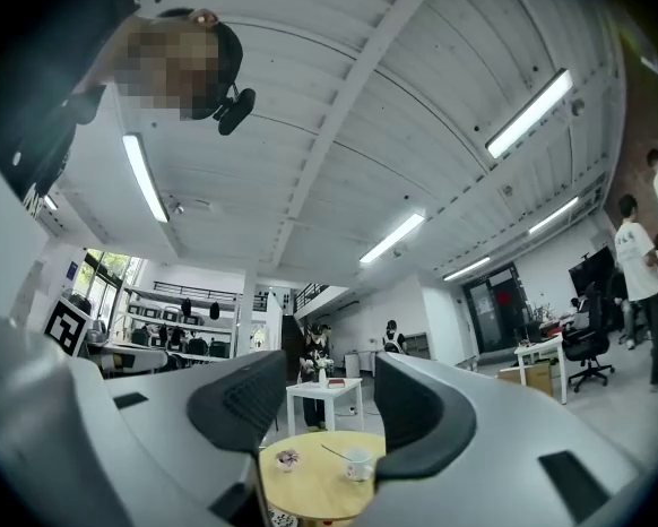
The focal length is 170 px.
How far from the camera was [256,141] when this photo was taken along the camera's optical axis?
57.36 inches

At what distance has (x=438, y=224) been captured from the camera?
265.0 cm

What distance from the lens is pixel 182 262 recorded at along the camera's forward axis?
3010 mm

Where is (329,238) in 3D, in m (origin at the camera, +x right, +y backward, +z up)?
(0.009, -3.002, 0.450)

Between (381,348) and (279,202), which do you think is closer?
(279,202)

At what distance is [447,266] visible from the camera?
412.3 centimetres

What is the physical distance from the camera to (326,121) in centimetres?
130.0

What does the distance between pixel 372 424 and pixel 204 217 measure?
13.887ft

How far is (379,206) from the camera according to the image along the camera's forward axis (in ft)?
7.67

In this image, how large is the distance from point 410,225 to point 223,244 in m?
3.23

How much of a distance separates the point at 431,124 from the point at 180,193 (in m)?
3.15

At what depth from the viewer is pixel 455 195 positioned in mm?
2081

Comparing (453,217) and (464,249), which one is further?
(464,249)

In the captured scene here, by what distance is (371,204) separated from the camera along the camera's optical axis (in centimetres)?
230.2

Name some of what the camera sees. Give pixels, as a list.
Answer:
- cup (356,466)

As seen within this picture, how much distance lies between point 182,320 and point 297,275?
8.036ft

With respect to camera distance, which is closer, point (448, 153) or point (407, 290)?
point (448, 153)

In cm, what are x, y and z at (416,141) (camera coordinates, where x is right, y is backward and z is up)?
(91.9, -148.0, 129.0)
